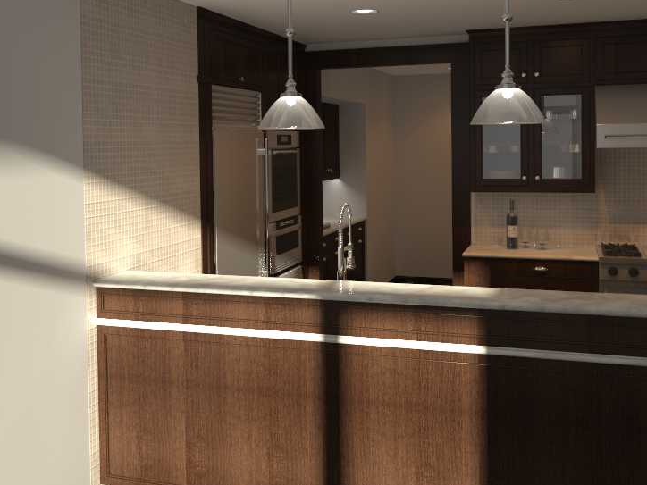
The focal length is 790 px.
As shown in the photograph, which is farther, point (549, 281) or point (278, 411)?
point (549, 281)

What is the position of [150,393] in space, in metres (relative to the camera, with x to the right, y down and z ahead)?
(-0.82, 0.71, 3.78)

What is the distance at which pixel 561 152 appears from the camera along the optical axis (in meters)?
5.97

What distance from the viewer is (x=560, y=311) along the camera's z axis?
3.16 m

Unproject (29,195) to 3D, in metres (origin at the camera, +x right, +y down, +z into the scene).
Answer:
(-1.24, -0.20, 3.27)

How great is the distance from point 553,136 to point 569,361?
124 inches

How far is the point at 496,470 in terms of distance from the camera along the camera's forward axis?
3341 mm

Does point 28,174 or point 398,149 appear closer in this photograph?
point 28,174

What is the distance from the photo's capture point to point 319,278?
6.97m

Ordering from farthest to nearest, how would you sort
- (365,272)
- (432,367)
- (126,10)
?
(365,272) > (126,10) > (432,367)

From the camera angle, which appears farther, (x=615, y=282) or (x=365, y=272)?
(x=365, y=272)

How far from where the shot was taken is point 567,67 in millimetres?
5885

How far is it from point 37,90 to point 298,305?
1.47 metres

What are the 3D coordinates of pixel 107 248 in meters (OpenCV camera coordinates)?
(-1.07, 0.03, 3.87)

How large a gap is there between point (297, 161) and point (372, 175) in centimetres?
256

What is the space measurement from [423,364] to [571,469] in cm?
68

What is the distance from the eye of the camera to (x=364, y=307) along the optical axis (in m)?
3.41

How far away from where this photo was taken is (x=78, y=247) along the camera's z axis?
3634mm

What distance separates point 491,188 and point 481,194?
0.32 m

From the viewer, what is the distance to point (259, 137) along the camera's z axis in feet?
18.9

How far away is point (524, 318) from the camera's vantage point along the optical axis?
3.23 meters

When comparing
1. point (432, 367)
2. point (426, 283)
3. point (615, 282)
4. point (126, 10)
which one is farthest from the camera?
point (426, 283)

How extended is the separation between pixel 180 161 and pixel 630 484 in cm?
281
